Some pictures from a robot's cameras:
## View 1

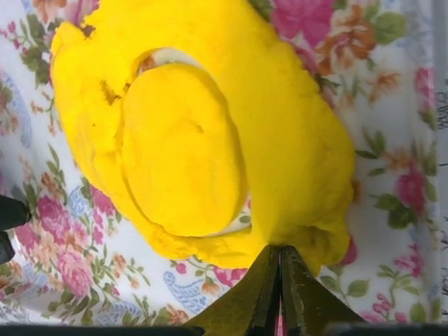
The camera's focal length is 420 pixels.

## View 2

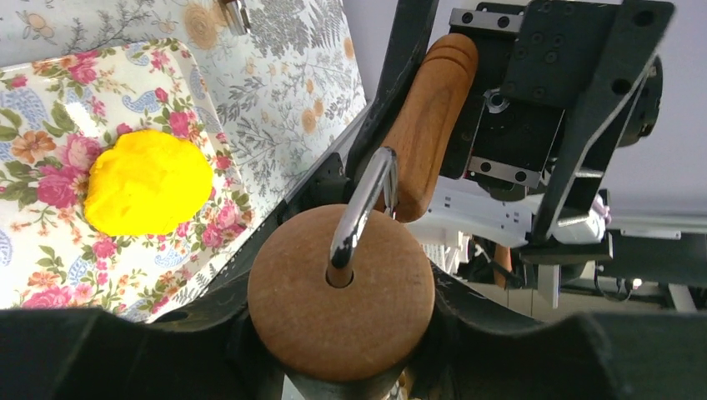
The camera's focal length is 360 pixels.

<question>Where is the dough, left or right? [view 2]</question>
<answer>left</answer>
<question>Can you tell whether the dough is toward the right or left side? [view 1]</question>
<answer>right</answer>
